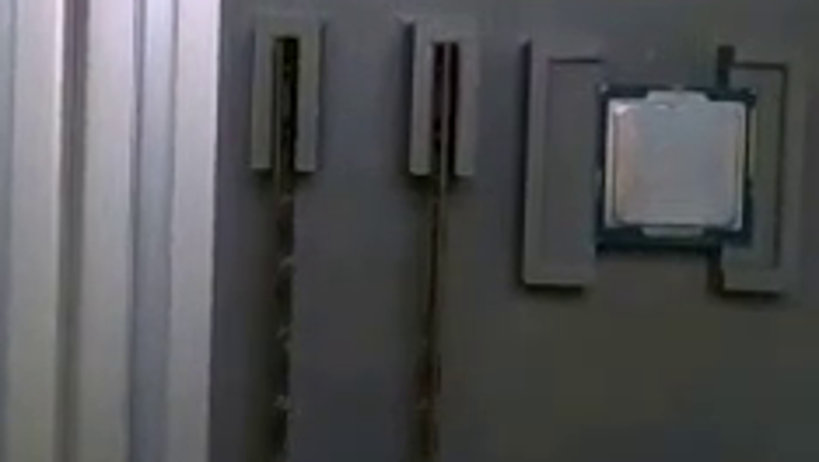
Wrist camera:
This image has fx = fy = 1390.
### Is the square silver processor too wide to go between the gripper's fingers at their full opening of 1.7 cm? (yes/no)
yes

### Toward the grey parts holder at (649,407) in the image: is the square silver processor moved up or down?
down

### The camera is staying still. Which way should the grey parts holder at (649,407) move so it's centred from side to side in the photo?
left

